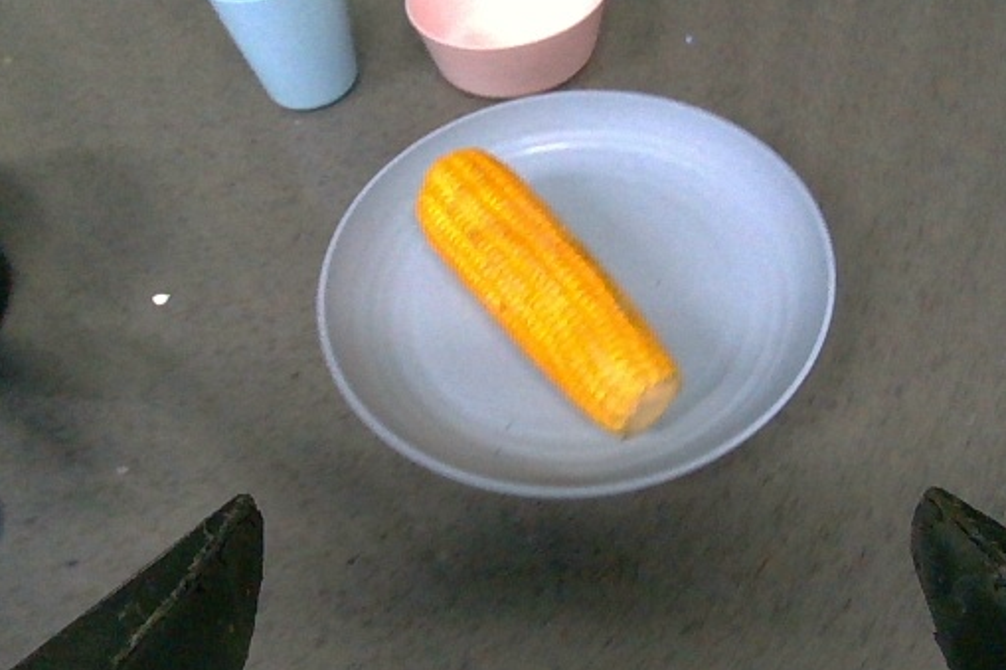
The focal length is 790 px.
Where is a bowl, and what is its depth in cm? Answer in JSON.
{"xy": [504, 10], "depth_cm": 49.6}
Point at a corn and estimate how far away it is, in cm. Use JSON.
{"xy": [487, 224], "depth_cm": 33.6}
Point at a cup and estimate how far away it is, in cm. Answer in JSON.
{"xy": [279, 40], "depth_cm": 42.9}
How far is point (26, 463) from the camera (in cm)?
35.3
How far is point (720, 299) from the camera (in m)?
0.35
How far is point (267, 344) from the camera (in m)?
0.38
